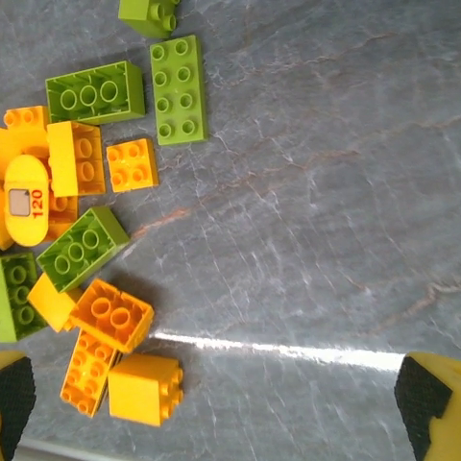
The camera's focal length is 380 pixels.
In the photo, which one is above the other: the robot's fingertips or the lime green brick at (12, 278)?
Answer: the lime green brick at (12, 278)
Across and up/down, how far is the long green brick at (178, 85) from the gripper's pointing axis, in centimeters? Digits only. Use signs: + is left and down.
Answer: [2.2, -4.9]
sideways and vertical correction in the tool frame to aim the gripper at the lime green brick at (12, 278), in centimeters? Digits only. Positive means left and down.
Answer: [15.2, 8.5]
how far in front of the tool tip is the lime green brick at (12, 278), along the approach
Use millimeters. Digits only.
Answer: 167
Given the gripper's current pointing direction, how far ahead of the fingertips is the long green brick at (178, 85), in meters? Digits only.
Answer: 0.181
